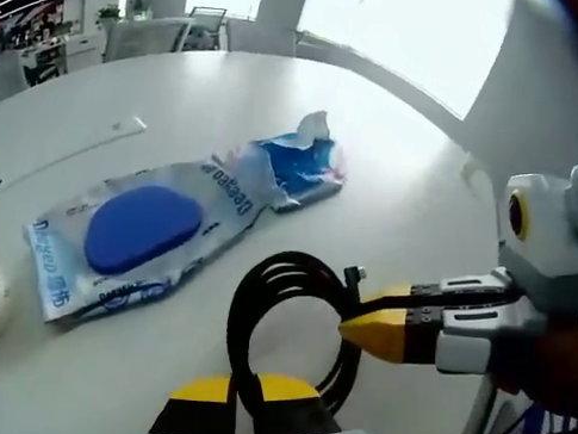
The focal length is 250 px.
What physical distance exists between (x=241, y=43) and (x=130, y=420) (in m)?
1.423

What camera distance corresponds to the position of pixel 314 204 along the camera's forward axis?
0.940 feet

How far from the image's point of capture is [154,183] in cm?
23.2

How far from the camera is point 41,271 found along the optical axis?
12.4 centimetres

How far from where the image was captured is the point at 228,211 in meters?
0.240

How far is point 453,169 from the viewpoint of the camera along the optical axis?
559 millimetres

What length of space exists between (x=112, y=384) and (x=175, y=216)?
0.496ft

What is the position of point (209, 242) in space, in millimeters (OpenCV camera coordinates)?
(-67, 21, 204)

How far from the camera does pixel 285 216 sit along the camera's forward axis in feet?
0.858

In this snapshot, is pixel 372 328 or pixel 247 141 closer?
pixel 372 328

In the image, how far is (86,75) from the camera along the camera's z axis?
47.6 cm

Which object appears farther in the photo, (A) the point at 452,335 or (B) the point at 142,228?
(B) the point at 142,228

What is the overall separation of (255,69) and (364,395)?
2.409 ft

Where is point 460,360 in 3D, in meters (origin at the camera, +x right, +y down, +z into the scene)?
(0.089, 0.065, 0.088)

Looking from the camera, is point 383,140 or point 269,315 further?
point 383,140

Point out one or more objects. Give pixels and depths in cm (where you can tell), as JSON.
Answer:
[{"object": "white round table", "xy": [386, 191], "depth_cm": 35.5}, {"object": "wipes pack", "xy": [131, 229], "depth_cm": 18.4}, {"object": "thin white strip", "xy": [53, 155], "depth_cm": 24.0}, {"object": "blue tissue pack", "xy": [297, 168], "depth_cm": 29.1}, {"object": "coiled black cable", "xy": [287, 310]}]

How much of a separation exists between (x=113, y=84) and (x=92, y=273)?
1.718 feet

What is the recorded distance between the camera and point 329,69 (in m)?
0.877
